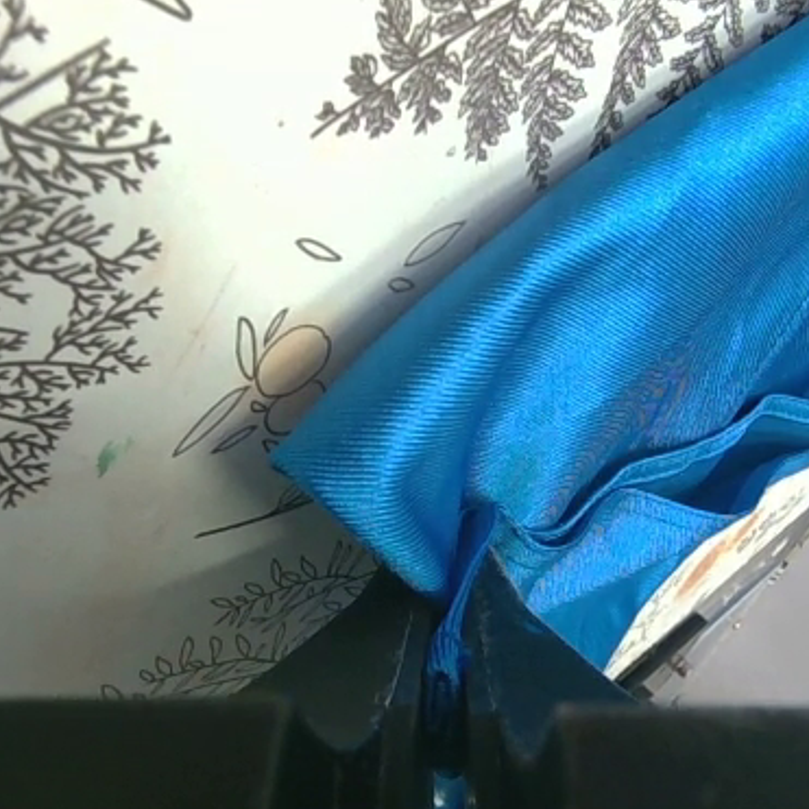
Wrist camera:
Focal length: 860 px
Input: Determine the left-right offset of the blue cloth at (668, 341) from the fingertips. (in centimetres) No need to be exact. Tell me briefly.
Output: Around 4 cm right.
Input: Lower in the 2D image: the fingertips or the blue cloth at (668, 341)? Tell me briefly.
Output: The fingertips are lower in the 2D image.
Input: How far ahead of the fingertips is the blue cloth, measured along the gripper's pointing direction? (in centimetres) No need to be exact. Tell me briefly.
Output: 3 cm from the fingertips.
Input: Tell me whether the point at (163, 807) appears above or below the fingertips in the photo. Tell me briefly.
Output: The point at (163, 807) appears below the fingertips in the photo.
